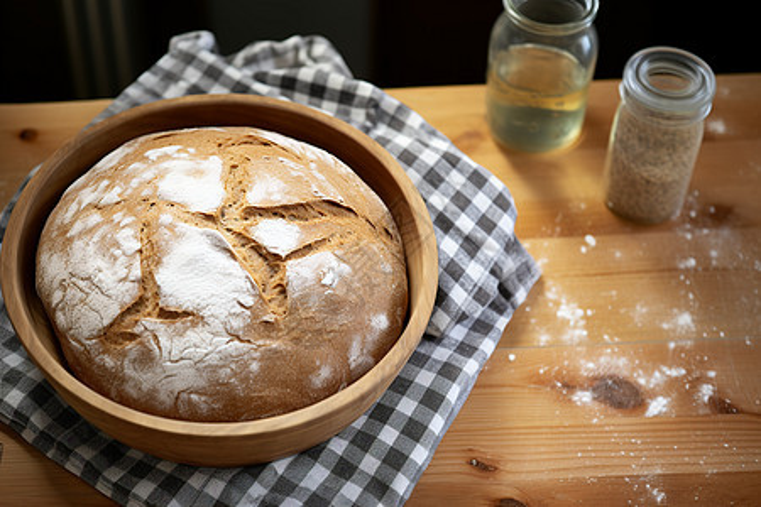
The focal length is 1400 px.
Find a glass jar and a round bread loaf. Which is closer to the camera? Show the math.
Glass jar: at (656, 134), depth ≈ 94.9 cm
Round bread loaf: at (220, 276), depth ≈ 80.7 cm
Compare the depths: 80.7 < 94.9
Closer: round bread loaf
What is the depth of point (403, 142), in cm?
98.4
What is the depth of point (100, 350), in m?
0.807
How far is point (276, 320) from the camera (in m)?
0.807
